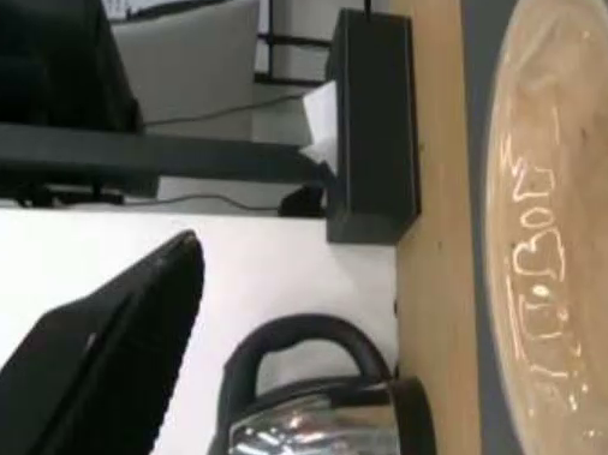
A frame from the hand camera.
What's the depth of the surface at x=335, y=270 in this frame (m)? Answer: 0.767 m
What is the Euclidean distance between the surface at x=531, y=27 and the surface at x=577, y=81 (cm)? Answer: 3.3 cm
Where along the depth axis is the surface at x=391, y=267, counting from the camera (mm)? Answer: 770 mm
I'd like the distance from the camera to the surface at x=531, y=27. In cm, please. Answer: 29.3 cm
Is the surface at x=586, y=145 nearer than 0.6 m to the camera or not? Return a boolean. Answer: true
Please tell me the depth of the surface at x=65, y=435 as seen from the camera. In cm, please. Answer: 8.1 cm
